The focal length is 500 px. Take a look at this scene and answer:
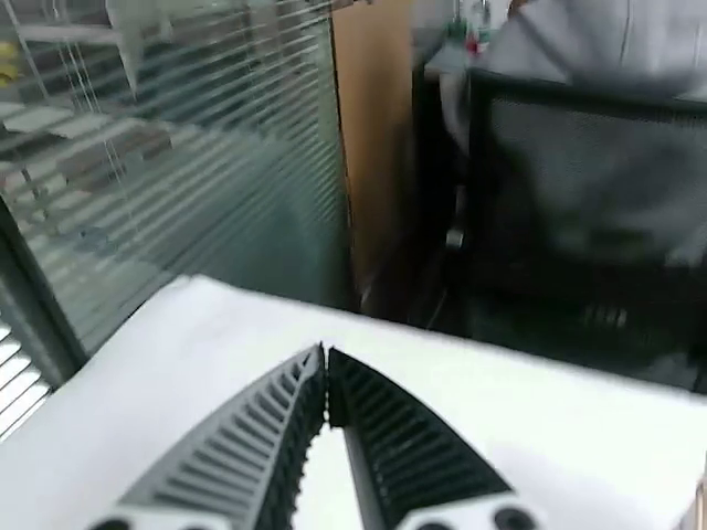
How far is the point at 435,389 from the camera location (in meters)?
0.49

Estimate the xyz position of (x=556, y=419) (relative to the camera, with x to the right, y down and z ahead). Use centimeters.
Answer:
(19.7, 14.7, 46.4)

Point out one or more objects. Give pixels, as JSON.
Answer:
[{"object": "black chair", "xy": [586, 199]}]

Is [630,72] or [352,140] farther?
[352,140]

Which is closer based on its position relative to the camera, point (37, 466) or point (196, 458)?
point (196, 458)

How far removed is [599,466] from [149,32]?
583 mm

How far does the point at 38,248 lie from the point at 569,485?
503 millimetres

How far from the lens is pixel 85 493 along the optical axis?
410 millimetres

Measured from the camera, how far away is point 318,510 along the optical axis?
406mm

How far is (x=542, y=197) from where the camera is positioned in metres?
0.72

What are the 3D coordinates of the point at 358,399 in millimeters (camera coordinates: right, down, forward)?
(3, 29, 104)

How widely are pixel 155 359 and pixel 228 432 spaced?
1.500ft

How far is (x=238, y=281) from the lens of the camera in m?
0.71

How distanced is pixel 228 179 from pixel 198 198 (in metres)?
0.06

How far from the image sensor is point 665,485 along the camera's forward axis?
0.42 m

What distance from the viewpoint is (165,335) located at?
0.54 m

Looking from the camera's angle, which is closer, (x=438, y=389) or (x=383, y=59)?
(x=438, y=389)

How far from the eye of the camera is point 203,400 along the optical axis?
0.47m
